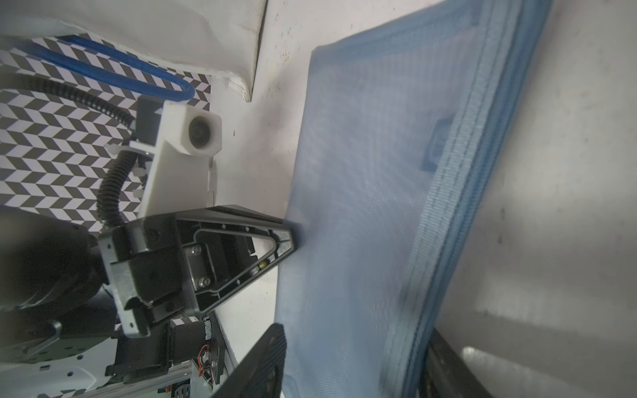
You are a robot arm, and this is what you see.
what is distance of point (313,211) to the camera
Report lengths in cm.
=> 15.7 centimeters
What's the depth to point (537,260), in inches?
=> 2.6 inches
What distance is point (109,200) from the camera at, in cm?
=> 14.2 centimeters
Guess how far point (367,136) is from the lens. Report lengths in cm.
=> 11.6 centimeters
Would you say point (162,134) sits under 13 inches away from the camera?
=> yes
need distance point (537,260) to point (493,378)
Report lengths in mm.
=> 40 millimeters
